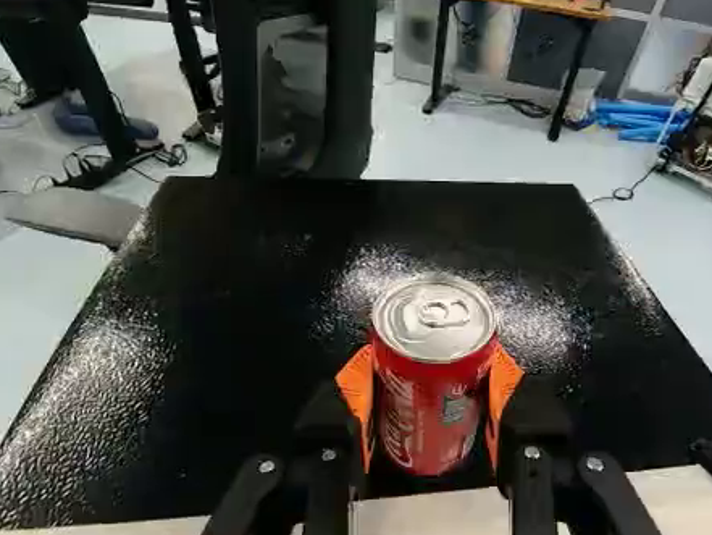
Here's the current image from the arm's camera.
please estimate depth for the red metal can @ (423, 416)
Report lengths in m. 0.17m
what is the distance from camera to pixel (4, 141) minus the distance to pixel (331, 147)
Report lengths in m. 1.64m
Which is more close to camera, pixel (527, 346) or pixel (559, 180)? Pixel (527, 346)
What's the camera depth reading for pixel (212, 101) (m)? 2.38m
